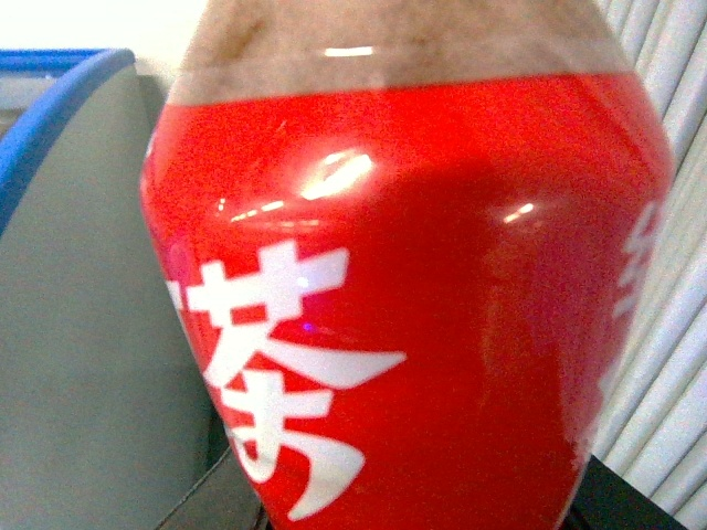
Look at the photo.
Looking through the camera, pixel (591, 470) is about 6.9 centimetres away.
The camera is separated from pixel (221, 463) by 6.8 centimetres.
In this image, the depth of pixel (285, 261) is roughly 6.4 centimetres.
Pixel (454, 170) sits 6.3 centimetres from the camera.
